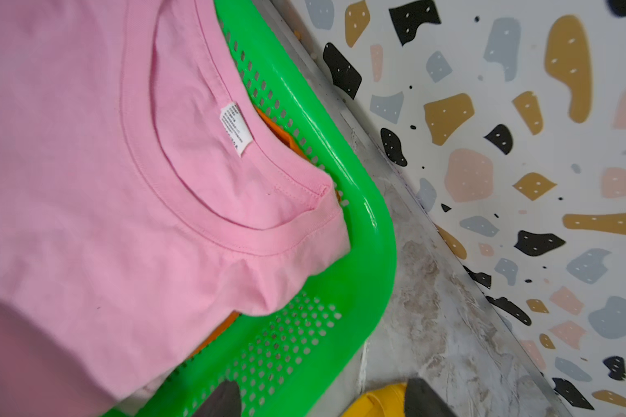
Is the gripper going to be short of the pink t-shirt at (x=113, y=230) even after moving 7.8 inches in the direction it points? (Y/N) N.
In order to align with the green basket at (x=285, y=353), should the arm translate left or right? Left!
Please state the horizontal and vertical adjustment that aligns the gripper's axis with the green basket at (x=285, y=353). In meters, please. Shift 0.028 meters left and 0.061 meters down.
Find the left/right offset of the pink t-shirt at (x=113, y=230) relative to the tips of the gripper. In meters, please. About 0.136 meters left.
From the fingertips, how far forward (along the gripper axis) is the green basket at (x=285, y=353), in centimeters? Still 7.1 centimeters.
